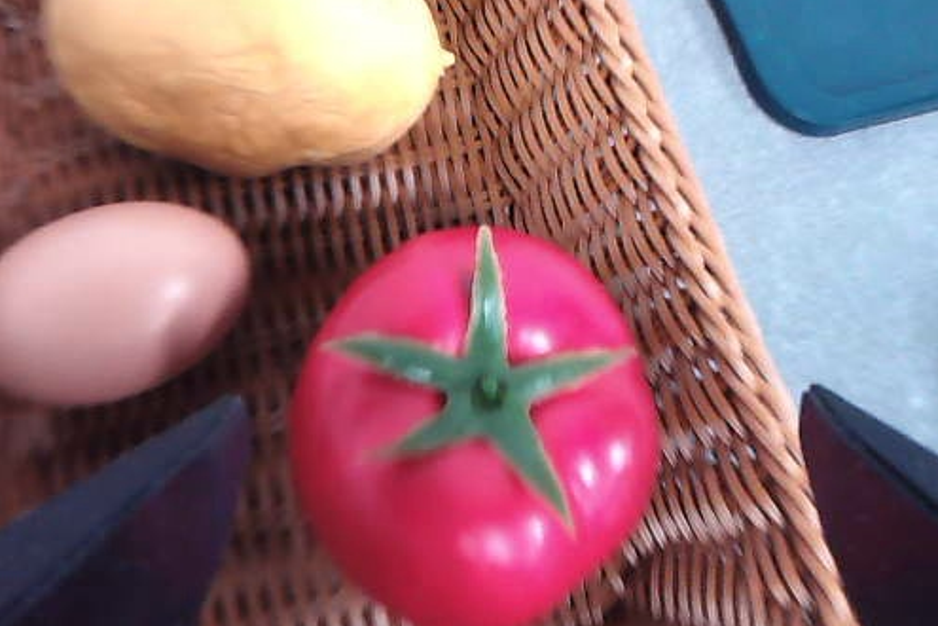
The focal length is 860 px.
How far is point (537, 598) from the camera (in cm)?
16.1
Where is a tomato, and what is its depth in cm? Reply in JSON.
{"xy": [478, 435], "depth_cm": 16.0}
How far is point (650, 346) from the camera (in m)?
0.213
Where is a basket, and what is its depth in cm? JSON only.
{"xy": [544, 135], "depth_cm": 24.2}
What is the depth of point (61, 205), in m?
0.230
